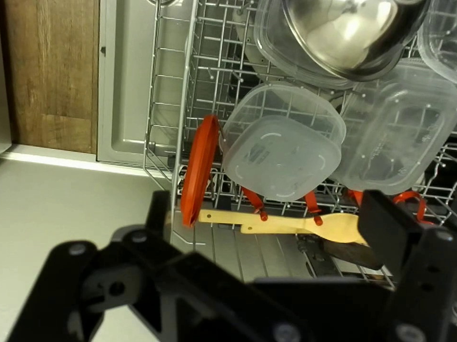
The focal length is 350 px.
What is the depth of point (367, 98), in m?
0.47
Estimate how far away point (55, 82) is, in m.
1.02
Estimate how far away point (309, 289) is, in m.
0.09
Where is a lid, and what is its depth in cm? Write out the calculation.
Location: (200, 171)
Edge pixels: (187, 167), (210, 173)
Apparent size = √((210 - 187)² + (173 - 167)²) = 24 px
Actual size ≈ 3.4 cm
Depth = focal length · actual size / apparent size = 350 · 3.4 / 24 = 49.6 cm
